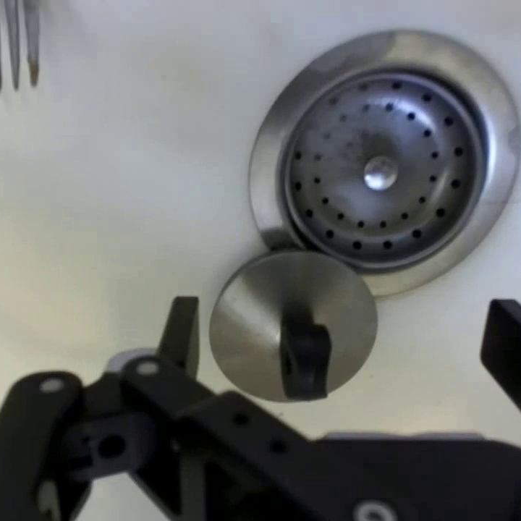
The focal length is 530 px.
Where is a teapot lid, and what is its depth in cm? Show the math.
Position in the image: (265, 325)
Edge pixels: (219, 295), (367, 358)
Apparent size = √((367 − 219)² + (358 − 295)²) = 161 px
Actual size ≈ 7.4 cm
Distance from the camera = focal length × actual size ÷ apparent size = 530 × 7.4 ÷ 161 = 24.4 cm
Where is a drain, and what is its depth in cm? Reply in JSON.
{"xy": [380, 174], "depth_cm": 22.1}
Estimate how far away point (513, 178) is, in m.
0.22
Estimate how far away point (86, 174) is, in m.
0.21
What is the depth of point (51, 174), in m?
0.21
